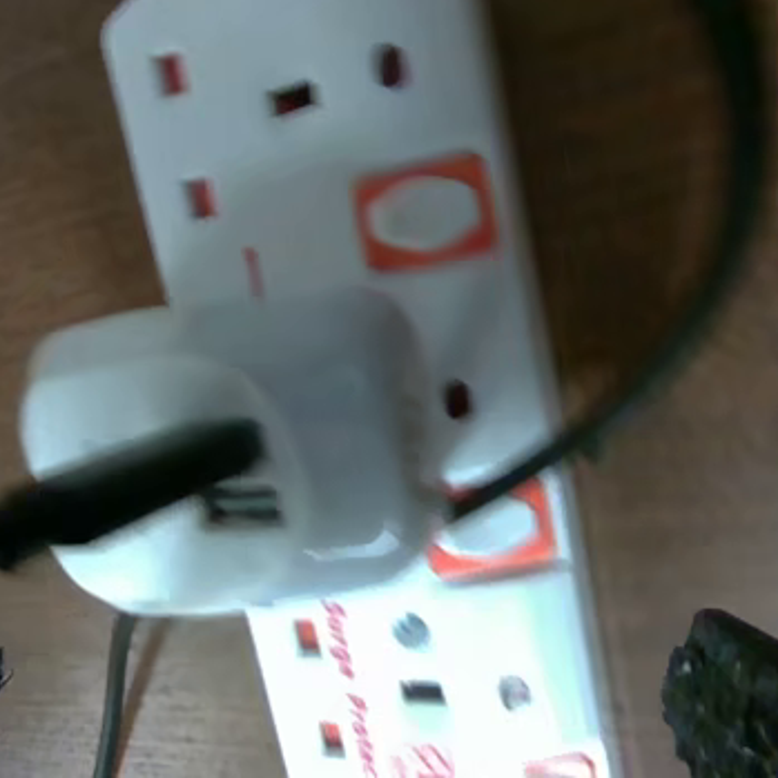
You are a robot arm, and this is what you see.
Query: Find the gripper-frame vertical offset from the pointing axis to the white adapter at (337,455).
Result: 2.2 centimeters up
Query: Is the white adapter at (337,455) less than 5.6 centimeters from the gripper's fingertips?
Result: yes
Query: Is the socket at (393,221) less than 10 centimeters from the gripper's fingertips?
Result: yes
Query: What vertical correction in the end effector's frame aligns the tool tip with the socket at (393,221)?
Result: 4.5 centimeters up
